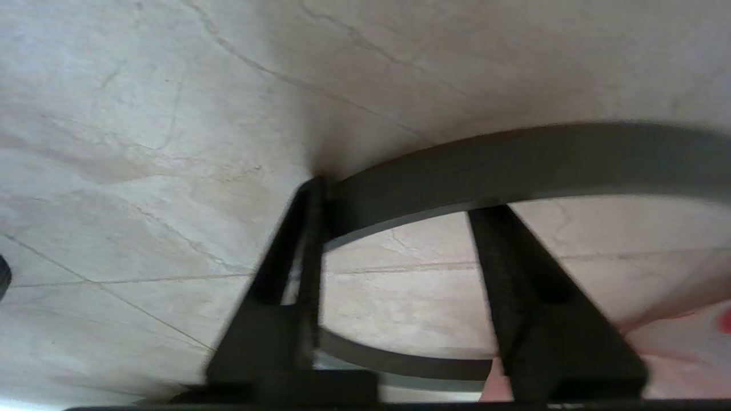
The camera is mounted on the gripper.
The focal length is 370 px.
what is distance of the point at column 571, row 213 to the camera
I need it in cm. 15.1 cm.
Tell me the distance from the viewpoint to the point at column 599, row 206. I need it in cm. 15.0 cm.
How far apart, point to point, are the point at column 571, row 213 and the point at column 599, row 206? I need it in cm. 1.1 cm.
